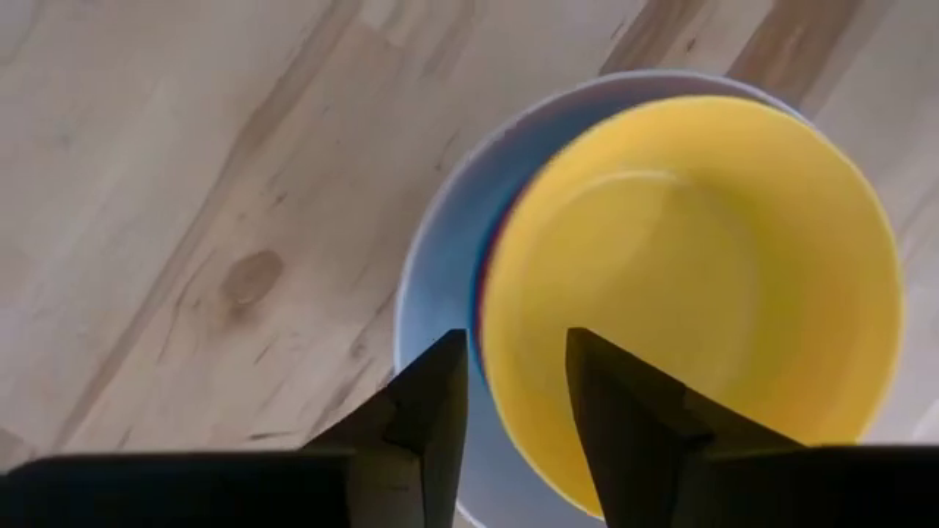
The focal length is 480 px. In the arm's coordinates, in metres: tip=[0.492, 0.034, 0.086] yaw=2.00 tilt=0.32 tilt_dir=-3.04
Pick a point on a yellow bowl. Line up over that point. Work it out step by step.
Yellow bowl: at (696, 241)
Going straight down, the gripper lands at: (510, 332)
Error right in the image ≈ 0.067 m
Error up in the image ≈ 0.024 m
Image right, in the arm's axes = (cos(yaw), sin(yaw)) = (cos(2.00), sin(2.00)) = (-0.416, 0.909)
Image up, in the arm's axes = (-sin(yaw), cos(yaw)) = (-0.909, -0.416)
Move = error right × image right + error up × image up = 0.067 × (-0.416, 0.909) + 0.024 × (-0.909, -0.416) = (-0.050, 0.051) m
Target = tip + move = (0.492, 0.034) + (-0.050, 0.051) = (0.442, 0.085) m
Distance to move = √((-0.050)² + 0.051²) = 0.071 m
Lined up already (within 0.02 m)? 0.071 ≥ 0.02, so no
